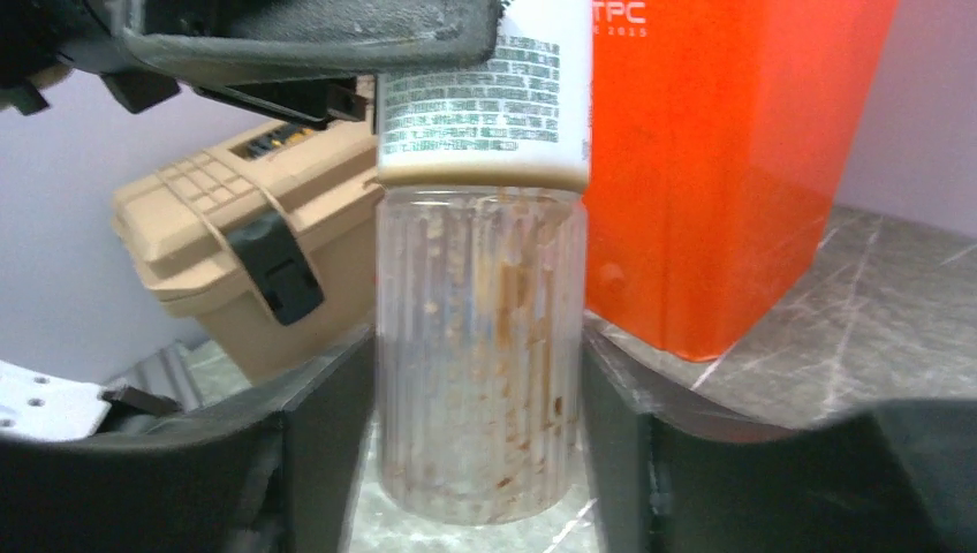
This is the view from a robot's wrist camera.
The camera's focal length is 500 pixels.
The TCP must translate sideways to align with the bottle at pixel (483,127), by 0.003 m right.
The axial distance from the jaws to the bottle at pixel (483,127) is 0.009 m.
